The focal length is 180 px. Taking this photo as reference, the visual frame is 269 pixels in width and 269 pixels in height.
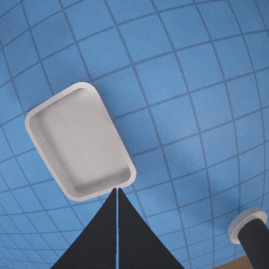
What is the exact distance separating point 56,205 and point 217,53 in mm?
346

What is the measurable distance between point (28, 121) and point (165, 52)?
0.199m

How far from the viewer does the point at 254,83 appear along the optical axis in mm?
216

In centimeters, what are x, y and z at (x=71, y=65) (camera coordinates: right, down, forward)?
(-8.1, -9.1, 21.0)

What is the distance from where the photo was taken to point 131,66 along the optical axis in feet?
0.694

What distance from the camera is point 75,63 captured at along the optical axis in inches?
8.22

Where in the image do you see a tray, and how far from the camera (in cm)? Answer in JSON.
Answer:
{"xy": [82, 143], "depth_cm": 23.6}

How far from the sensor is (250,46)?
201 mm

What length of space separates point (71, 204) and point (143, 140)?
0.164m

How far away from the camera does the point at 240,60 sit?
8.17 inches

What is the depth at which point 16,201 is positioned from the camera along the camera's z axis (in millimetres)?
272

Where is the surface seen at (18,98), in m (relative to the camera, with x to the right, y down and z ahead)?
(-0.170, -0.054, 0.220)

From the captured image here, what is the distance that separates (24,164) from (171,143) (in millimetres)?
235

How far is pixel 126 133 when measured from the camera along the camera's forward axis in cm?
23.5

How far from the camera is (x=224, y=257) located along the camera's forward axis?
12.61 inches
